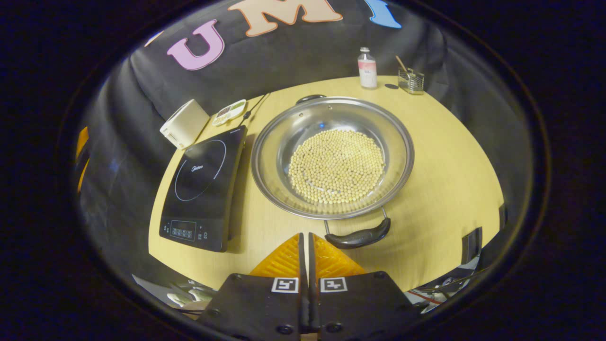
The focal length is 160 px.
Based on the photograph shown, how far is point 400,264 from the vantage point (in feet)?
0.539

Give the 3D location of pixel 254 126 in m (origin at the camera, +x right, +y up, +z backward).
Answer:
(-0.167, 0.185, -0.475)

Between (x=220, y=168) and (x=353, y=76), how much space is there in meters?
0.681

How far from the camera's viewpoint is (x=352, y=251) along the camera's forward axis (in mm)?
203

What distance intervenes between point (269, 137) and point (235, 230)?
0.762 ft

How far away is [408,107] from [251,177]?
0.507 meters

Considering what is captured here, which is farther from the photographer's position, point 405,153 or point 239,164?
point 239,164

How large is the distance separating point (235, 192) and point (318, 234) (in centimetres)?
21.9

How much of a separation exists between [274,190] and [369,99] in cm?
43.3

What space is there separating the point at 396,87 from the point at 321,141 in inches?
17.80

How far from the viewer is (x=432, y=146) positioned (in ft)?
0.841

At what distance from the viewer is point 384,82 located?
45.8 centimetres

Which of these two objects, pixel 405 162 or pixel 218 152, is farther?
pixel 218 152

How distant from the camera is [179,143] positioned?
1.606 feet

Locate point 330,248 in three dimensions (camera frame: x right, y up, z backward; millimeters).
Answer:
(23, -71, -113)

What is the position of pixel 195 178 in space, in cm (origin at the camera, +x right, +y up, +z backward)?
(-26.6, -1.2, -30.8)

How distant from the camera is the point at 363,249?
20.0cm

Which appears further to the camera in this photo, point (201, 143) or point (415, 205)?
point (201, 143)

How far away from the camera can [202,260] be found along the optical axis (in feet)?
0.818

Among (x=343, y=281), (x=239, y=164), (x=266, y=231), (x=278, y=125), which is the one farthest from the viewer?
(x=239, y=164)

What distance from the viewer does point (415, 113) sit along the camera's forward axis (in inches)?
12.71

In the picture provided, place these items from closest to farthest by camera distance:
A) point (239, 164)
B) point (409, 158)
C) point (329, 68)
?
point (409, 158), point (239, 164), point (329, 68)

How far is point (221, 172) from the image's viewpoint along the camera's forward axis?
0.297 metres
